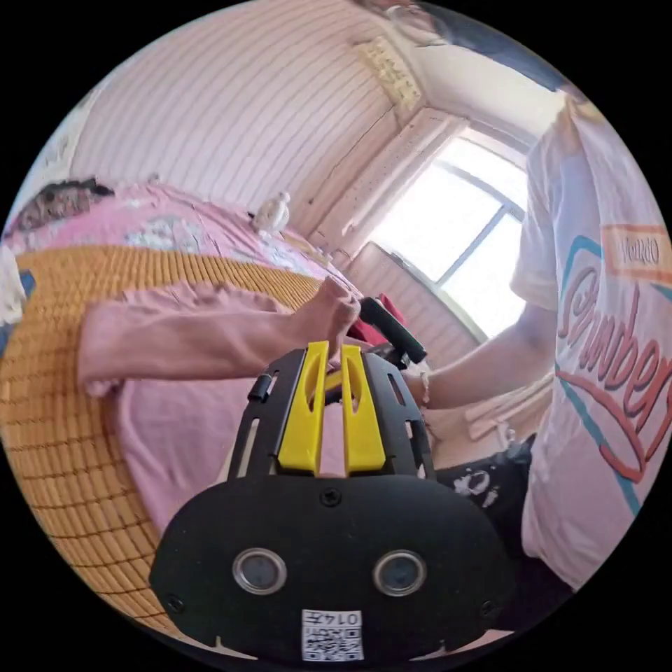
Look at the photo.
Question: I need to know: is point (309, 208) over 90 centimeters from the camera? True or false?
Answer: True

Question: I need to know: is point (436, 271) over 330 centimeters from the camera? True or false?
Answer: False

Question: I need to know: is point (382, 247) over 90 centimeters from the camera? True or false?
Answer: True

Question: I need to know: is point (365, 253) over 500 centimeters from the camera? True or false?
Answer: False

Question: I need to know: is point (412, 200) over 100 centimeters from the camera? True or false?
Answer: True

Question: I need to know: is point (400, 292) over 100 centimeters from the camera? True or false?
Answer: True

